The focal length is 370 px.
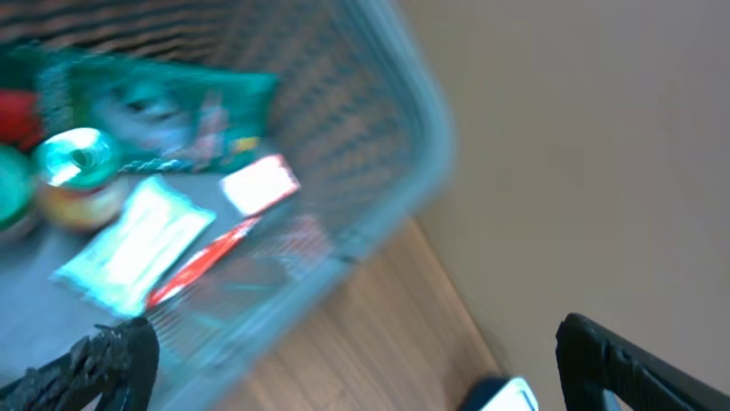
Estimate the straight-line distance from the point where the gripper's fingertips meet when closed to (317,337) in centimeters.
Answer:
46.2

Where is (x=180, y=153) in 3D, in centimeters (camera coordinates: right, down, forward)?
(-20.4, -5.8, 40.5)

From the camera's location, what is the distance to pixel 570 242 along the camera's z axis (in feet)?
1.640

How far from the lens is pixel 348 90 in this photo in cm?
35.6

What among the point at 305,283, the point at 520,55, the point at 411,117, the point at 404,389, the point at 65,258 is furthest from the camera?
the point at 404,389

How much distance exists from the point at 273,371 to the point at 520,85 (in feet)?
1.555

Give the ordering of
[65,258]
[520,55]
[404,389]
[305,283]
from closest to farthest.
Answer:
[305,283] → [65,258] → [520,55] → [404,389]

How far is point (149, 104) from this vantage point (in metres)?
0.347

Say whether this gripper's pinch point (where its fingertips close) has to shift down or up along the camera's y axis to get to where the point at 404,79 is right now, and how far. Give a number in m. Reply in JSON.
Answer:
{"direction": "up", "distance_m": 0.142}

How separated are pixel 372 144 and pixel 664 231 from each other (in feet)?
1.127

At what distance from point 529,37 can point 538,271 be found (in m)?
0.333

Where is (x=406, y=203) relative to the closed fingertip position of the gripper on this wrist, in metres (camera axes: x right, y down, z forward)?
(0.032, -0.036, 0.193)

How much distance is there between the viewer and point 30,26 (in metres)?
0.278

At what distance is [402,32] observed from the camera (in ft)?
1.025

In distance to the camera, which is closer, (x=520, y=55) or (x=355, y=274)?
(x=520, y=55)

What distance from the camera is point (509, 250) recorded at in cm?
57.7

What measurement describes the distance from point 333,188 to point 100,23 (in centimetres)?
26.0

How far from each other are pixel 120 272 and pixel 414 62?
344 mm

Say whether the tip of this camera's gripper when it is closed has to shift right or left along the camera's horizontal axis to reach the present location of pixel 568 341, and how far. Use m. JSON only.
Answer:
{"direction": "right", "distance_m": 0.048}

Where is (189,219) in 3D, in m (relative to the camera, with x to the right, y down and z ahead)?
(-0.195, 0.015, 0.407)

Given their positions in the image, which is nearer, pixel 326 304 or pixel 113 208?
pixel 113 208

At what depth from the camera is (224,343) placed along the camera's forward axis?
0.686 ft

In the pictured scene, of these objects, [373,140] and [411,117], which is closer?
[411,117]

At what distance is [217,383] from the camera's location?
195 millimetres

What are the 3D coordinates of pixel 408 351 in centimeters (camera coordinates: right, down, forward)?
(7.0, 23.9, 61.0)

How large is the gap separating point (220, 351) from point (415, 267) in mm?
482

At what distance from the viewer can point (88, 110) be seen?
12.83 inches
